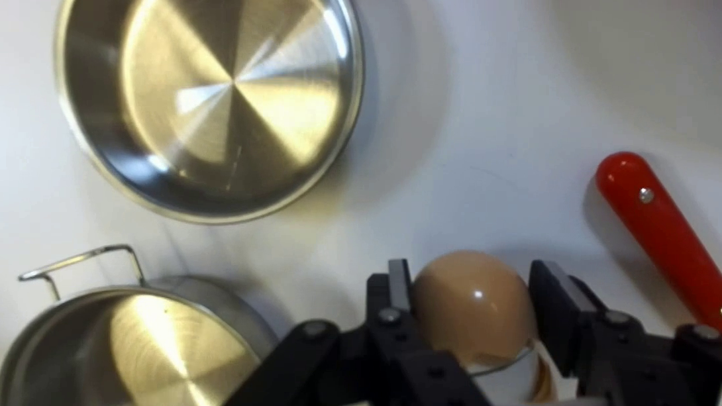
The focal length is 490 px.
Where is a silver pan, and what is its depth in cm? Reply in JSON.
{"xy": [210, 85], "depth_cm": 17.6}
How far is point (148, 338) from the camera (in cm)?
19.8
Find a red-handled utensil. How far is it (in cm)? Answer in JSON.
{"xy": [631, 187], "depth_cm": 16.4}
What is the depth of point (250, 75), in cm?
17.5
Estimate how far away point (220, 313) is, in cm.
17.0
